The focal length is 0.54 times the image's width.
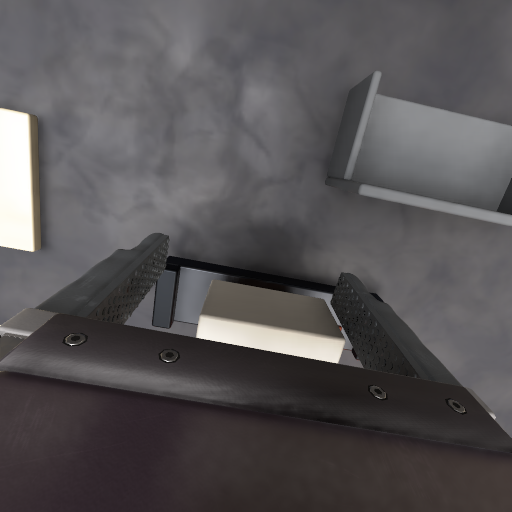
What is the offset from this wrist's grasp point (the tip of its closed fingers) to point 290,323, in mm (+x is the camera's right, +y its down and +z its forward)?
(21, 28, -27)

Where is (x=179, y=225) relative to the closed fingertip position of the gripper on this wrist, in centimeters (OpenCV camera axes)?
(-5.9, -3.4, 4.2)

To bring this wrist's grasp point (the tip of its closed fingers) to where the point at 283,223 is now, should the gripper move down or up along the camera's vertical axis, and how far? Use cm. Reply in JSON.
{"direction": "up", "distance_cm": 3.5}

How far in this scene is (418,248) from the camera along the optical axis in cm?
23.6

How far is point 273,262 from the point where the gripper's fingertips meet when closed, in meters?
0.055

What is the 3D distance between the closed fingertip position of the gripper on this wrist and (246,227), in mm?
54

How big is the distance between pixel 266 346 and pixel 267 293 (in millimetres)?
43

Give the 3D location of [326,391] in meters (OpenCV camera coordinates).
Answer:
(0.016, 0.031, 0.066)

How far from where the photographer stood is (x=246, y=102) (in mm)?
201

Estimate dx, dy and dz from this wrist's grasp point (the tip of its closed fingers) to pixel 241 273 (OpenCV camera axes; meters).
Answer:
(-0.010, 0.004, 0.042)

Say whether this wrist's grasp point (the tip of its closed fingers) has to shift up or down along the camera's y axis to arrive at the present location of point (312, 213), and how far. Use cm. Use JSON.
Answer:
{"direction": "up", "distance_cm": 4.3}

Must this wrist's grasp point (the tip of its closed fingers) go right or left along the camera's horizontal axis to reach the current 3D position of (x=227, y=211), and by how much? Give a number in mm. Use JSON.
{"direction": "left", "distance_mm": 21}

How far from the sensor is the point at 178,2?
0.183 m

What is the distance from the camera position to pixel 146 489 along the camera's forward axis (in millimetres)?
39

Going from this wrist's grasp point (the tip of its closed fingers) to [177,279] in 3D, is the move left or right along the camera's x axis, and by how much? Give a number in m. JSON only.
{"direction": "left", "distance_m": 0.057}

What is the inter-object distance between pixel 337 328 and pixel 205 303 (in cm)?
7.6

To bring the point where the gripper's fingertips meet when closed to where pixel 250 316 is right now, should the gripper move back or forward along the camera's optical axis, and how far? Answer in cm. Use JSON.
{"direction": "back", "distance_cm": 2.9}

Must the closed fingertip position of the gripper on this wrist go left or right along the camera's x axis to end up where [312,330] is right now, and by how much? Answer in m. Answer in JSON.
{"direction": "right", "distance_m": 0.032}

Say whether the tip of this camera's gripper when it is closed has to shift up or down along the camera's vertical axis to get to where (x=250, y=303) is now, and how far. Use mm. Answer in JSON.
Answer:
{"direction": "down", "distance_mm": 19}

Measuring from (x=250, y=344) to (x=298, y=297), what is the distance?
5.4 centimetres
